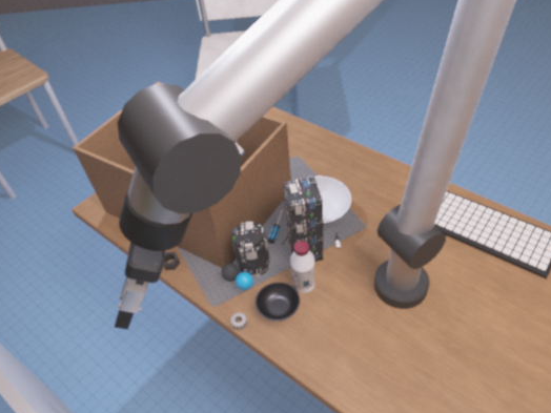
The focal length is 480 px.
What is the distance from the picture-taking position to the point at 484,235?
3.615ft

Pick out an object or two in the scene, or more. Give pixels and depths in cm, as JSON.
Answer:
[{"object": "bowl", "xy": [278, 301], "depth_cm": 104.3}, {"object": "keyboard", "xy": [498, 234], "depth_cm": 110.0}, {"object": "box", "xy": [305, 214], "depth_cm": 98.7}, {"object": "jar", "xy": [251, 249], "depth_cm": 101.8}]

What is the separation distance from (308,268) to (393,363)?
250 mm

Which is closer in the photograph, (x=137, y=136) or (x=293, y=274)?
(x=137, y=136)

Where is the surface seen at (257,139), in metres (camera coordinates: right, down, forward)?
(-0.046, -0.168, 1.207)

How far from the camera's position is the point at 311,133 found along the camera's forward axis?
4.707 feet

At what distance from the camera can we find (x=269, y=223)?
1.204m

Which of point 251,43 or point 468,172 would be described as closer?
point 251,43

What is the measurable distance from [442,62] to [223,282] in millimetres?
660

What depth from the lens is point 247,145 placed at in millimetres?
1244

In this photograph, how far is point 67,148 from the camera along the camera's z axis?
252.5 cm

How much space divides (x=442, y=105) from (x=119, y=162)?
85.2cm

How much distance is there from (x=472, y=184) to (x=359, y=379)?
4.779 feet

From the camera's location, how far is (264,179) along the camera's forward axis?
1121 mm

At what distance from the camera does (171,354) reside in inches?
65.71

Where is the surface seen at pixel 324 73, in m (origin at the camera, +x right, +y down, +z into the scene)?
(0.284, -0.775, 2.816)

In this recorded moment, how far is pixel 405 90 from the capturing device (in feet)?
8.626

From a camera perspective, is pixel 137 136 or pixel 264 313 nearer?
pixel 137 136
